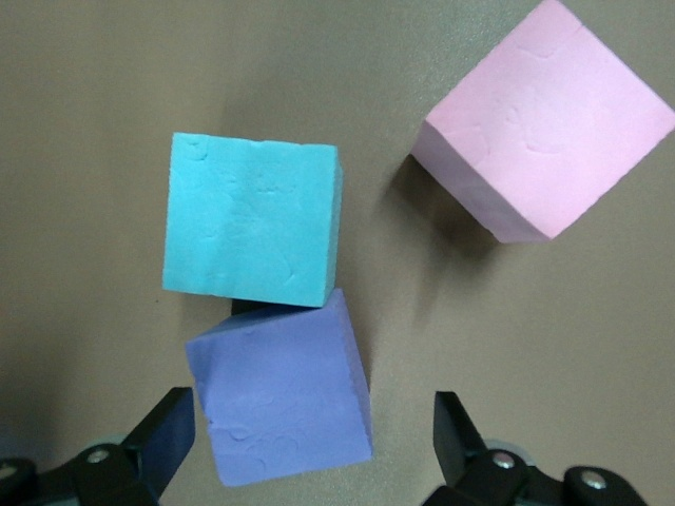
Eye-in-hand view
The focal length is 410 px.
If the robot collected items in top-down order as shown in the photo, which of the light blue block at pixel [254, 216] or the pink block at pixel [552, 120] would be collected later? The light blue block.
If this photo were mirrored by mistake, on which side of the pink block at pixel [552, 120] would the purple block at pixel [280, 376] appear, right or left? Right.
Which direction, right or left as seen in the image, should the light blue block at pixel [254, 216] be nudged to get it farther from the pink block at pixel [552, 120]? Left.
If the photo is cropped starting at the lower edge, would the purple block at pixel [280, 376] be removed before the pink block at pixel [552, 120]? Yes.
